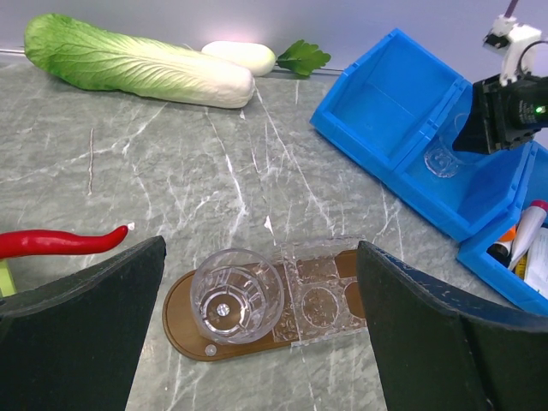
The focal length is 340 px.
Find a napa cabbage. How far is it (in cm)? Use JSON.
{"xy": [128, 59], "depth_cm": 44.7}
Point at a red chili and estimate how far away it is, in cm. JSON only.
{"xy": [51, 242], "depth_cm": 26.7}
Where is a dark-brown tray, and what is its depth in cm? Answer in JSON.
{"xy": [181, 318], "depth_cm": 35.5}
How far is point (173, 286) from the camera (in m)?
0.368
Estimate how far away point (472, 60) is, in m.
0.725
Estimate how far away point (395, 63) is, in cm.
62.6
